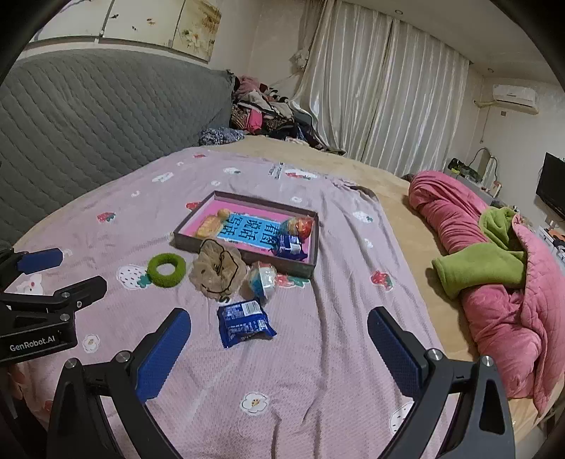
lens-to-spot at column 230, row 407 distance:
19.5 centimetres
the spot at column 150, row 368 vs the spot at column 221, row 393 nearer:
The spot at column 150, row 368
the spot at column 355, row 225 camera depth:
60.7 centimetres
closest between the spot at column 359, row 248 and the spot at column 456, row 170:
The spot at column 359, row 248
camera-to-spot at column 244, row 96 distance:
163.7 centimetres
